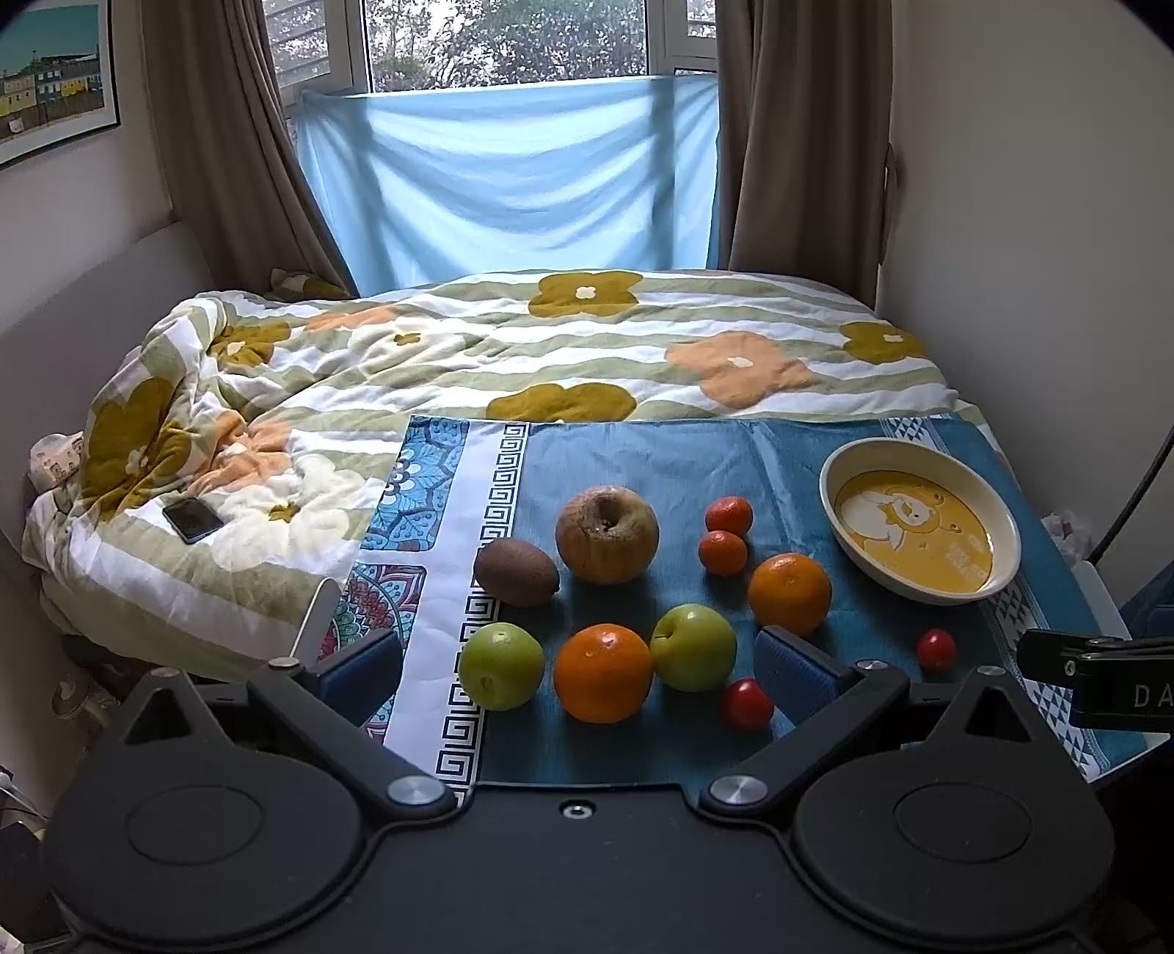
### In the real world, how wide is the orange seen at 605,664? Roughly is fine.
The orange seen at 605,664 measures 6 centimeters across.

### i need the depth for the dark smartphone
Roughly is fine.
The camera is separated from the dark smartphone by 77 centimeters.

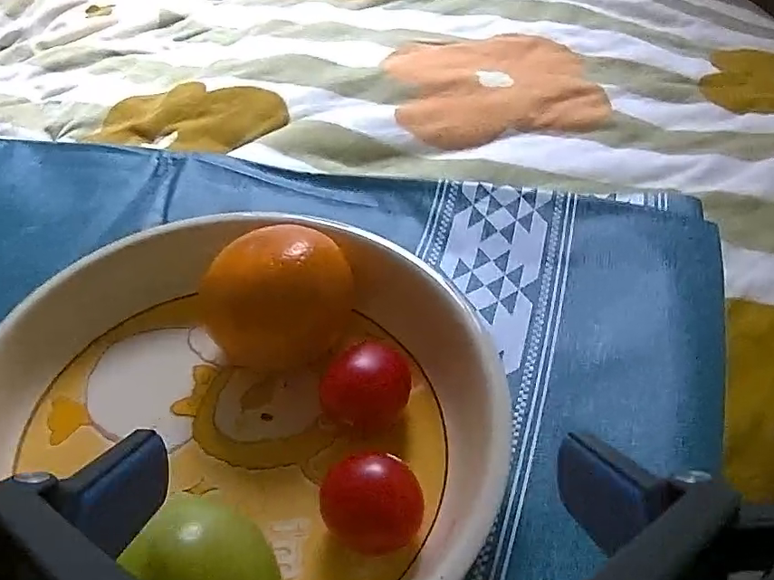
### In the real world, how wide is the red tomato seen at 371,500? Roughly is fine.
The red tomato seen at 371,500 measures 3 centimeters across.

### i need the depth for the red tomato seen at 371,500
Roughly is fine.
The camera is separated from the red tomato seen at 371,500 by 19 centimeters.

